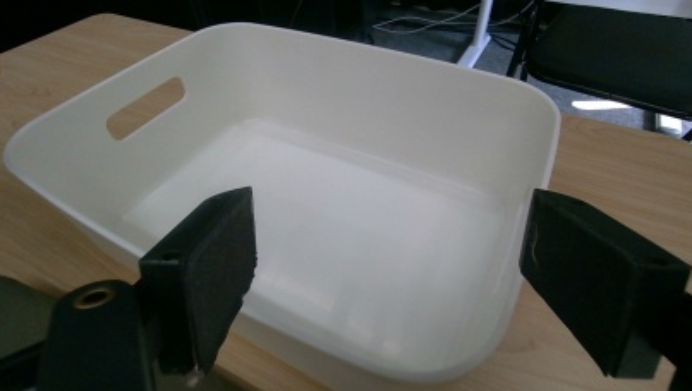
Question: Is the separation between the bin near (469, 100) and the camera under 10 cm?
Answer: Nope

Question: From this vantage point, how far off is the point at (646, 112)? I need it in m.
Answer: Approximately 1.335 m

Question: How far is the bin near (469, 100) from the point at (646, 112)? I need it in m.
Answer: Approximately 1.503 m

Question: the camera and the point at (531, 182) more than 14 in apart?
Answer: Nope

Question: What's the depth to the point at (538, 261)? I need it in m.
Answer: Approximately 0.091 m

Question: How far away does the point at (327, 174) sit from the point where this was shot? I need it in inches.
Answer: Approximately 12.5 in

